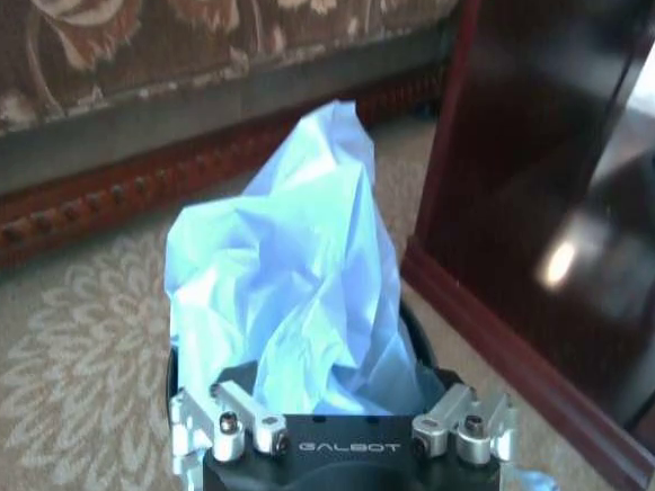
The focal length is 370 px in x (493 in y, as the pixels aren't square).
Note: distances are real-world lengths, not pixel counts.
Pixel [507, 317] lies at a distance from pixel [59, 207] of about 754 millimetres.
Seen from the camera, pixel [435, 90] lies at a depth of 1193 millimetres.
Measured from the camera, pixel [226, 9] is 584 millimetres away.
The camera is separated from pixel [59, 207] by 589 millimetres.
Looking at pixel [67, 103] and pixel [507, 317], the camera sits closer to pixel [67, 103].
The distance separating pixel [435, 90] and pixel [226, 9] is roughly 801 millimetres.
